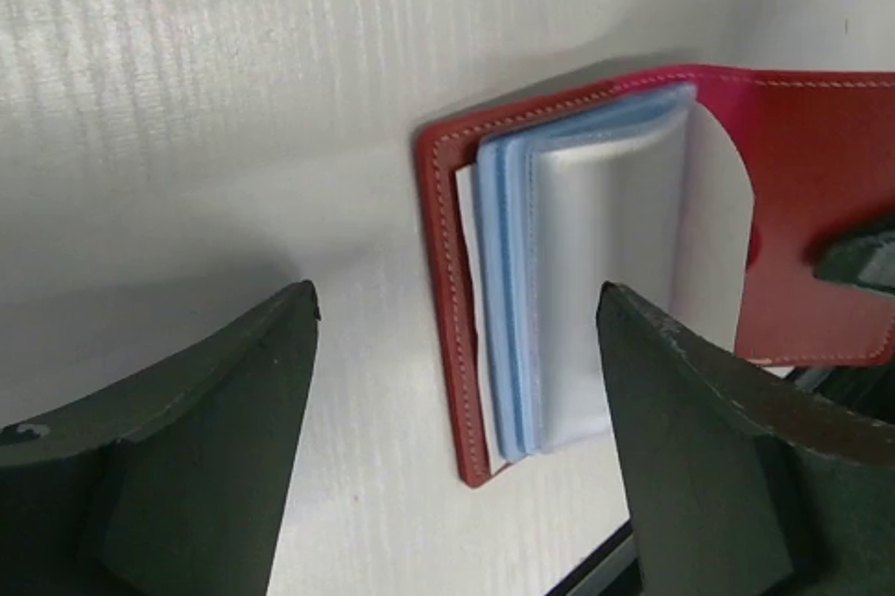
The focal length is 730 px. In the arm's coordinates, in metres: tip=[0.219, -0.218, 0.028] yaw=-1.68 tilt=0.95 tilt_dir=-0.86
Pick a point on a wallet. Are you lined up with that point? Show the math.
Wallet: pixel (838, 148)
Spot straight below the gripper: (397, 275)
Gap right in the image ≈ 0.112 m
Gap up in the image ≈ 0.023 m
Image right, in the arm's axes = (cos(yaw), sin(yaw)) = (cos(-1.68), sin(-1.68)) = (-0.109, -0.994)
Image up, in the arm's axes = (-sin(yaw), cos(yaw)) = (0.994, -0.109)
Move = gap right * image right + gap up * image up = 0.112 * (-0.109, -0.994) + 0.023 * (0.994, -0.109) = (0.011, -0.114) m
Goal = tip + move = (0.219, -0.218) + (0.011, -0.114) = (0.230, -0.332) m
Length of the move = sqrt(0.011^2 + (-0.114)^2) = 0.115 m
Lined up (within 0.02 m)? 0.115 >= 0.02, so no
